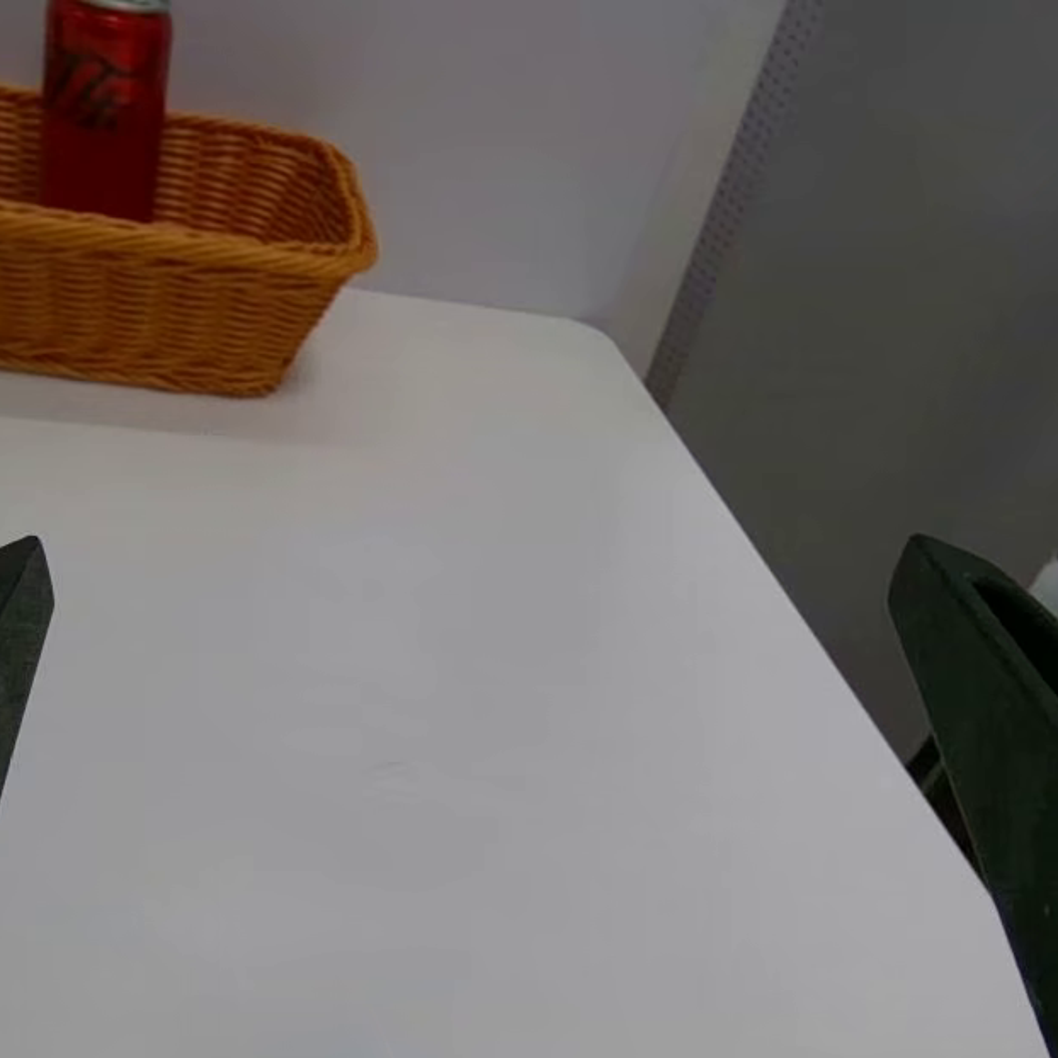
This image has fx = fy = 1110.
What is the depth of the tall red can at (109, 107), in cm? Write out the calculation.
Actual size ≈ 5.6 cm
Edge pixels: (44, 104), (164, 111)
Apparent size = √((164 − 44)² + (111 − 104)²) = 120 px
Depth = focal length × actual size / apparent size = 1110 × 5.6 / 120 = 51.8 cm
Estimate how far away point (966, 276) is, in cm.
78.1
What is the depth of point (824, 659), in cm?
46.0
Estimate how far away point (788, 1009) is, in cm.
31.7
